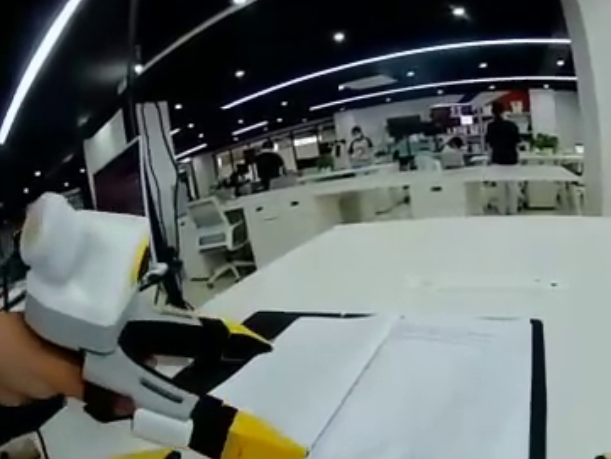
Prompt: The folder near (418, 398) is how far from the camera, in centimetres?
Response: 29.9 cm.

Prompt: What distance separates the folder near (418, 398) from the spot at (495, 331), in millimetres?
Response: 158 mm.

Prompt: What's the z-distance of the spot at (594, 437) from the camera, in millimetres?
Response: 185 mm.

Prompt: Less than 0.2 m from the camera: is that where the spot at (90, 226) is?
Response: Yes.

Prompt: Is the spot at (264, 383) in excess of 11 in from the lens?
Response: Yes.

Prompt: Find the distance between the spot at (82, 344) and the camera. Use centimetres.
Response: 15.6 cm.

